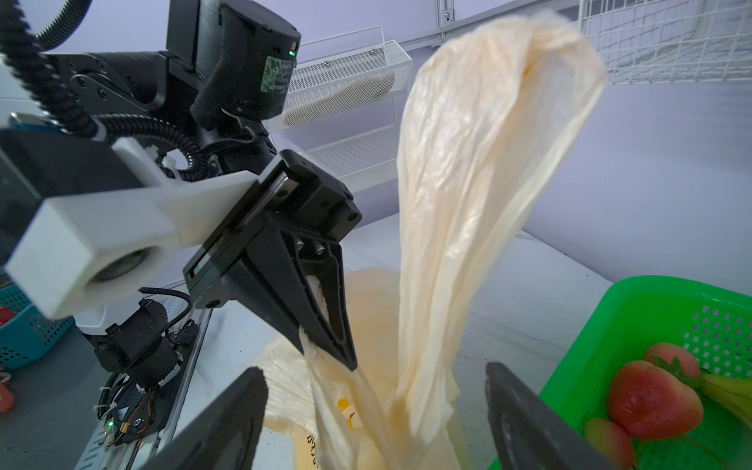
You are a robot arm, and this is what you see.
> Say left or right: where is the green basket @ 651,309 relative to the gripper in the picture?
Right
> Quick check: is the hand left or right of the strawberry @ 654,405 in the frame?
Left
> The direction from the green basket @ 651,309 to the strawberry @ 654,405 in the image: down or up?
Down
